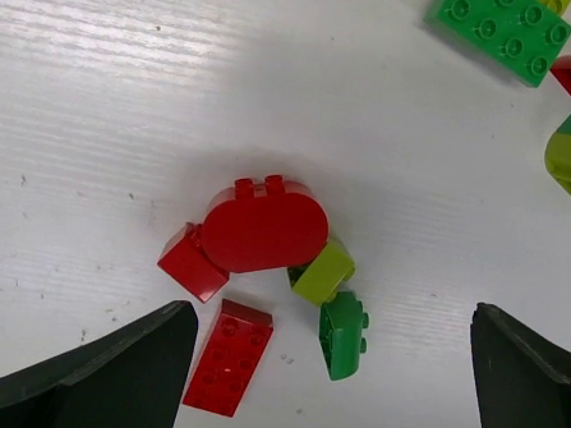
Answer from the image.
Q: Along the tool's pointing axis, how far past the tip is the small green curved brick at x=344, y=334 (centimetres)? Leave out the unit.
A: 5.7
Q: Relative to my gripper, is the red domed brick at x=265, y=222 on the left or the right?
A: left
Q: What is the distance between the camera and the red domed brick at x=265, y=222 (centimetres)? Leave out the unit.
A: 24.8
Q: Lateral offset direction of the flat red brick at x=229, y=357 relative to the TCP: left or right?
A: left
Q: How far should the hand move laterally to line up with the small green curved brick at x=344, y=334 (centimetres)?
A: 0.7 right
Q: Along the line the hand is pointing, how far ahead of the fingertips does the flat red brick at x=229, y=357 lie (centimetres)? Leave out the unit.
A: 5.4
